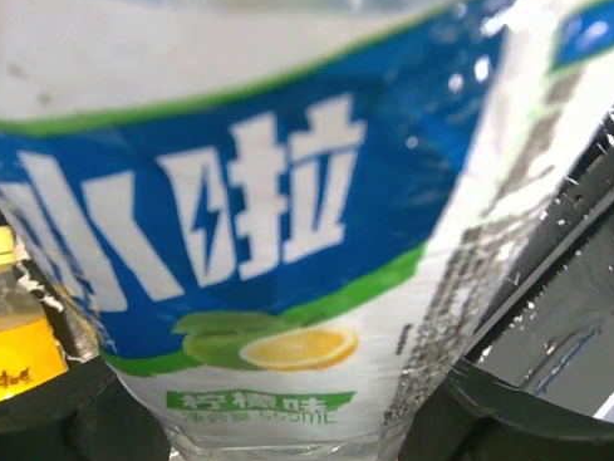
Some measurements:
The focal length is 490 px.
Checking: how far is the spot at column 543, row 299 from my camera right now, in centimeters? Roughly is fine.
37cm
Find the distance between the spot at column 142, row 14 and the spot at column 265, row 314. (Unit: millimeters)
36mm
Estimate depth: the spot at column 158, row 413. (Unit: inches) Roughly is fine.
3in
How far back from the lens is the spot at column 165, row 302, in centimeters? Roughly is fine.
6cm
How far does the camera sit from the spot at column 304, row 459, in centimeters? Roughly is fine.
10cm
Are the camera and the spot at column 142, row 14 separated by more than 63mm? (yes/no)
no
